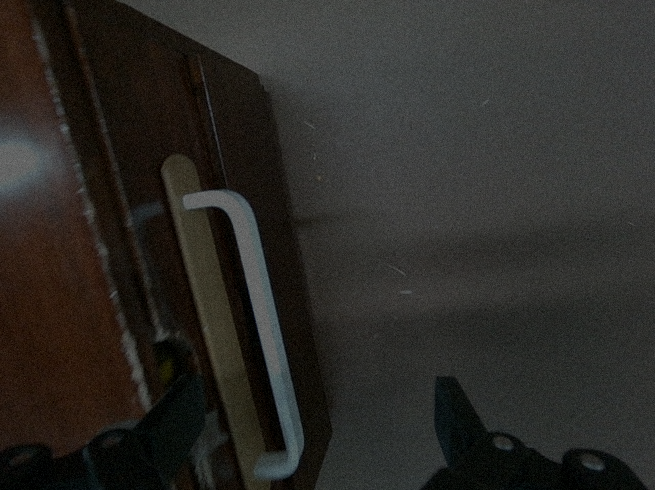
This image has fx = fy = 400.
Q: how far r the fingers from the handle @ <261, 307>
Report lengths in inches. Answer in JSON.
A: {"value_in": 2.2}
